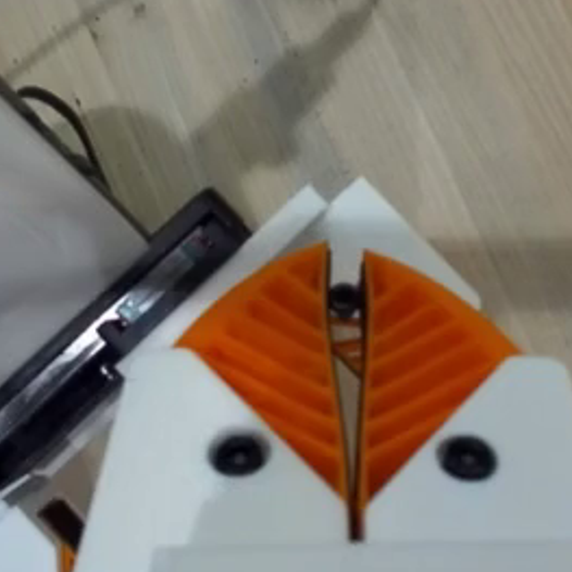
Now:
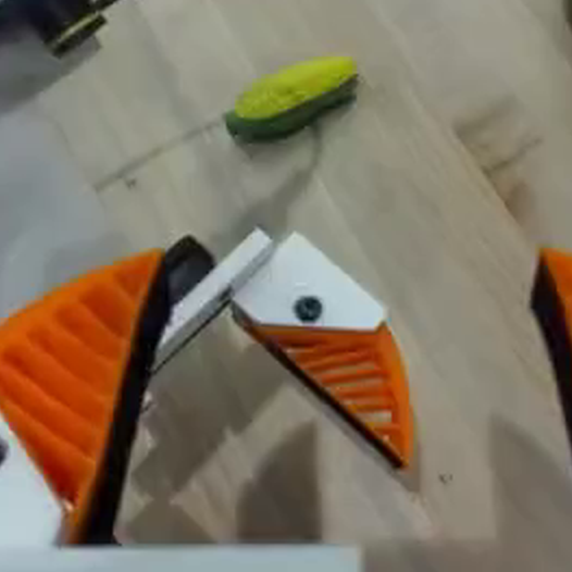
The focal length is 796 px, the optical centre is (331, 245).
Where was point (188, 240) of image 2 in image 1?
[209, 195]
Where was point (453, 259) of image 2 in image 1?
[541, 147]
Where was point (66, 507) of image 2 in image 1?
on the gripper
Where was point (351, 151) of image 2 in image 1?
out of view
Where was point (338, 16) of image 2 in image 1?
out of view
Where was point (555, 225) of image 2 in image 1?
out of view
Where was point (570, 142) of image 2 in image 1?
out of view
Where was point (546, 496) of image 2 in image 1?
out of view
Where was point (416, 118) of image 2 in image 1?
out of view
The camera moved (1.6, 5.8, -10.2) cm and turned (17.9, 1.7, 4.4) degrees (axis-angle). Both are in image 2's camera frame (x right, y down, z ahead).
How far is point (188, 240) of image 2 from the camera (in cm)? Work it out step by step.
In image 1: (209, 195)
Lens distortion: small
Corrected for the turn = (209, 195) rotated by (-17.9, -1.7, -4.4) degrees = (186, 459)
Disparity in y = 459 - 240 = 219 px
Pixels from centre = 459 - 245 = 214 px
Depth = (focal length * move down - pixels from centre * move ahead) / disparity = (796 * 5.8 - 214 * (-10.2)) / 219 = (4616.8 - (-2182.8)) / 219 = 6799.6 / 219 = 31.0 cm
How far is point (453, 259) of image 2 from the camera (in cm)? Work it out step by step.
In image 1: (541, 147)
Lens distortion: small
Corrected for the turn = (541, 147) rotated by (-17.9, -1.7, -4.4) degrees = (519, 382)
Disparity in y = 382 - 259 = 123 px
Pixels from centre = 382 - 245 = 137 px
Depth = (focal length * move down - pixels from centre * move ahead) / disparity = (796 * 5.8 - 137 * (-10.2)) / 123 = (4616.8 - (-1397.4)) / 123 = 6014.2 / 123 = 48.9 cm
